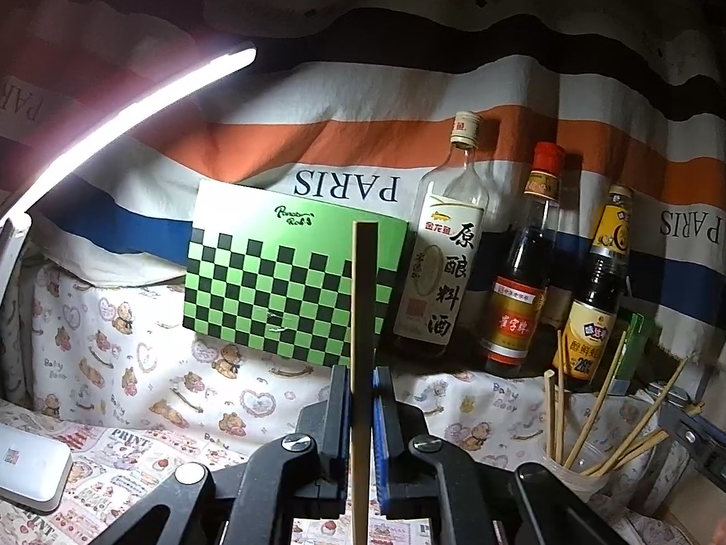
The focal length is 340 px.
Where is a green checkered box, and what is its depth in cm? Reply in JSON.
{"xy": [285, 277], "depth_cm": 27.0}
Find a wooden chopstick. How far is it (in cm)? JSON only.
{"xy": [362, 304], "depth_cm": 9.0}
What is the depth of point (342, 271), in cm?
26.8
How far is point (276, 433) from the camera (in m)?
0.324
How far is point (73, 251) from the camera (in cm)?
28.5
